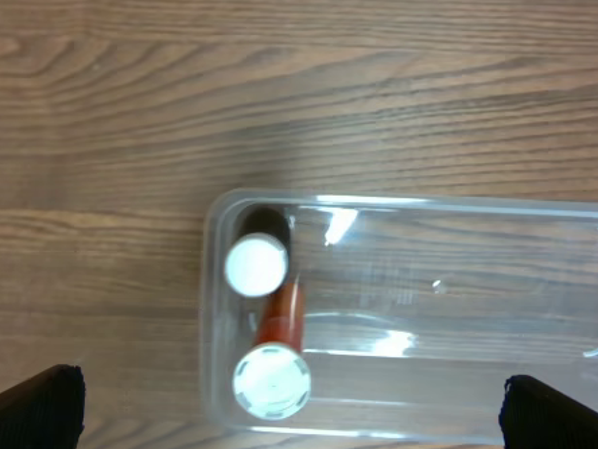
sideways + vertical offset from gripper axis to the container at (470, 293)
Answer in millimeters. right: 135, down: 112
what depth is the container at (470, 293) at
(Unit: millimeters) 331
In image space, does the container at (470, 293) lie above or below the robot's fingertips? above
